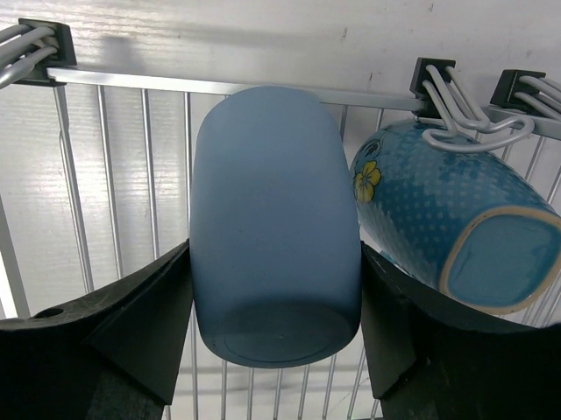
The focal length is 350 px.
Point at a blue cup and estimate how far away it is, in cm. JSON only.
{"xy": [275, 240], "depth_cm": 11.4}
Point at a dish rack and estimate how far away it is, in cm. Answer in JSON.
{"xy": [349, 398], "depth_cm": 38.3}
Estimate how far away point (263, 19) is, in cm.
22.7
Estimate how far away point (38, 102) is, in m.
0.231
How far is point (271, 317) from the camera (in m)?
0.115
